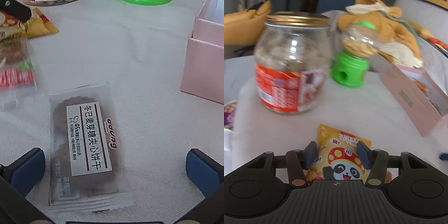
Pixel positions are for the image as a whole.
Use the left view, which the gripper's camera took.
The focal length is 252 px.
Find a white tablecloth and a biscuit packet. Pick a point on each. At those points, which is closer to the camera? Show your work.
White tablecloth: at (138, 55), depth ≈ 24.4 cm
Biscuit packet: at (86, 146), depth ≈ 16.4 cm
Comparison: 16.4 < 24.4
Answer: biscuit packet
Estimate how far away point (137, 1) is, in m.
0.343
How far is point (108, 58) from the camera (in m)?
0.239
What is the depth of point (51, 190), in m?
0.139
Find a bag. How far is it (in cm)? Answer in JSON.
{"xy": [10, 23], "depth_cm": 25.6}
